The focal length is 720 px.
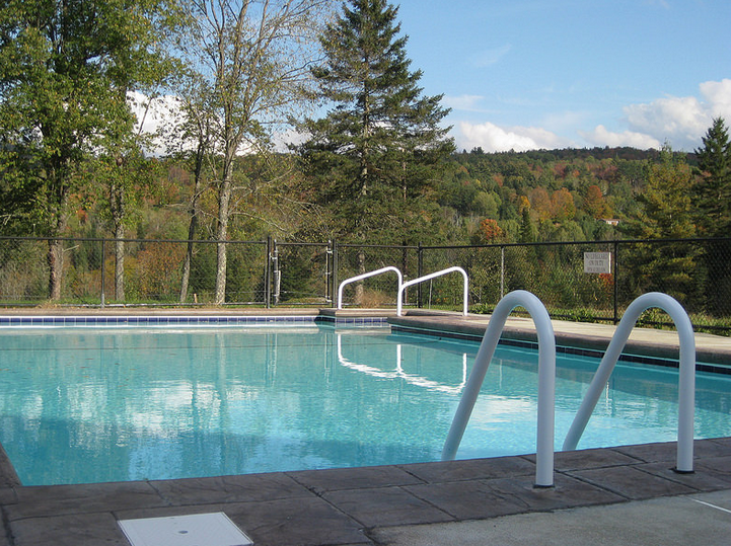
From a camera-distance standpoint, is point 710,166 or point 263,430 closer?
point 263,430

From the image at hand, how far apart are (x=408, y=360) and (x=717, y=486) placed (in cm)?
604

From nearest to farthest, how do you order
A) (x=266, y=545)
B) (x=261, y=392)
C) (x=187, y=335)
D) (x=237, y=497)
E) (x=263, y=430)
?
(x=266, y=545)
(x=237, y=497)
(x=263, y=430)
(x=261, y=392)
(x=187, y=335)

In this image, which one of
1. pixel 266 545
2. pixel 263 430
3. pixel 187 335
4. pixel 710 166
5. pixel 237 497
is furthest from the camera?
pixel 710 166

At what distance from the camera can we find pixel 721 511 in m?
2.39

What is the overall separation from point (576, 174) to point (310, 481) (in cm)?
6885

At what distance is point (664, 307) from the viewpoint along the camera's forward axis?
9.46 feet

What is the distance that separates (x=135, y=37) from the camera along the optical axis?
51.5ft

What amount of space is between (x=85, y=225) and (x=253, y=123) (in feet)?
37.2

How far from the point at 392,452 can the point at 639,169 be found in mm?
61793

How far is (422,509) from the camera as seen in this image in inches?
91.9

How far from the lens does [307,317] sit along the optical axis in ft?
43.5

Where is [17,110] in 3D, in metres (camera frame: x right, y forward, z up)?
(-7.24, 14.92, 3.38)

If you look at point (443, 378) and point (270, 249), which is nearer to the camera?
point (443, 378)

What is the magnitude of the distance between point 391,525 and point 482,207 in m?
52.1

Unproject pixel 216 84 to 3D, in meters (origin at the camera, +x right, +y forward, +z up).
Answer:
(-3.62, 17.41, 4.58)

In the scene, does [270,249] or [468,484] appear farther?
[270,249]

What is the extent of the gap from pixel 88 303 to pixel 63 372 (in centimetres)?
766

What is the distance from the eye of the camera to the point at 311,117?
26281 mm

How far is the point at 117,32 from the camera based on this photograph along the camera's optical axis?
15688 mm

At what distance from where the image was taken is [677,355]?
23.6 ft

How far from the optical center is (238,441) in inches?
183

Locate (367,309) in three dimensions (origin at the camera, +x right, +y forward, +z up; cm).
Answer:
(4, 1319, -67)
